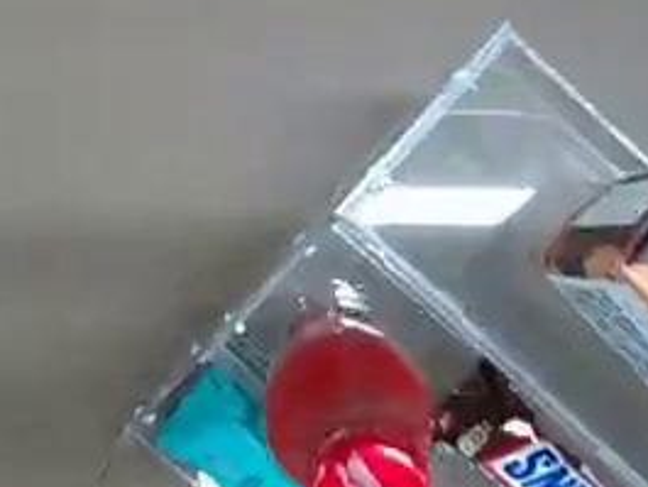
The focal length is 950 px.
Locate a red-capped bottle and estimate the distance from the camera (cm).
column 346, row 427, 22.3 cm
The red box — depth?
The camera can't see the red box from here.
